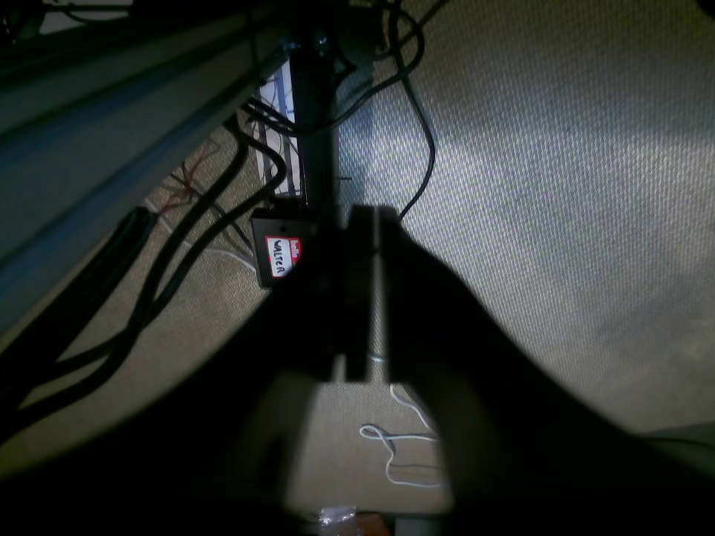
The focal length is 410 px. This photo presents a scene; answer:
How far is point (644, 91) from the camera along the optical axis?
23.56 inches

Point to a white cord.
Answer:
[401,437]

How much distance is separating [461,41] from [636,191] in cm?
40.2

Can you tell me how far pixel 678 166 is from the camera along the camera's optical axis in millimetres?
659

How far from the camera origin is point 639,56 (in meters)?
0.572

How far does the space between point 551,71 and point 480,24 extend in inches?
5.03

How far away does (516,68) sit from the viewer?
0.593m

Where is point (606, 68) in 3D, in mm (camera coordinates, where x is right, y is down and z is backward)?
(365, -293, -584)

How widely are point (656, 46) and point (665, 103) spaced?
0.090 meters

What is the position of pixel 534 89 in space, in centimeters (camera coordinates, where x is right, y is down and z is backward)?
(26.8, -26.9, -60.8)

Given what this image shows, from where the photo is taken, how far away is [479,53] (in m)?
0.585

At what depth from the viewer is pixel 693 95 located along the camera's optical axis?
59.6 centimetres

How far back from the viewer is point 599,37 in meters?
0.563

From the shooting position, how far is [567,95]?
61.0 centimetres

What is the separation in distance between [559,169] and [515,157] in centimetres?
8.1
